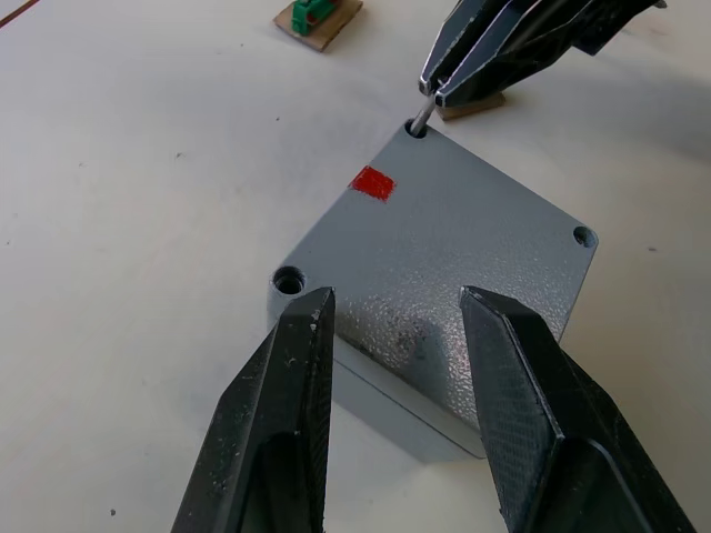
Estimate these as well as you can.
Between the spot at pixel (534, 438) and the spot at pixel (466, 64), which is further from where the shot was taken? -> The spot at pixel (466, 64).
Between the spot at pixel (442, 472) and the lid at pixel (444, 254), which is further from where the shot was taken? -> The spot at pixel (442, 472).
Between the spot at pixel (508, 259) and the spot at pixel (82, 265), which is further from where the shot was taken? -> The spot at pixel (82, 265).
What is the distance between the camera and the screw at pixel (423, 113)? A rough figure will do. Spell it out. -> Fourteen centimetres.
How far back from the lens is the spot at pixel (340, 219)? A rough figure will do. Spell it out. -> Twelve centimetres.
